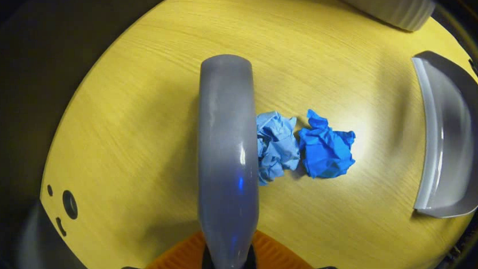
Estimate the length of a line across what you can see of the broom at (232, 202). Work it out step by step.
Real size ≈ 3.5 cm
Opposite edges: (198, 203), (258, 202)
Apparent size = √((258 − 198)² + (203 − 202)²) = 60 px
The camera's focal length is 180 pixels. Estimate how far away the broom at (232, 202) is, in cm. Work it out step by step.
Depth = focal length × real size / apparent size = 180 × 3.5 / 60 = 10.5 cm
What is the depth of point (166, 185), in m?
0.158
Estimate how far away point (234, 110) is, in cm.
11.0
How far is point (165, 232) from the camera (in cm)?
15.3
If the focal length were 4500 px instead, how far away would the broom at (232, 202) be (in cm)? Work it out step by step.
Depth = focal length × real size / apparent size = 4500 × 3.5 / 60 = 262.5 cm
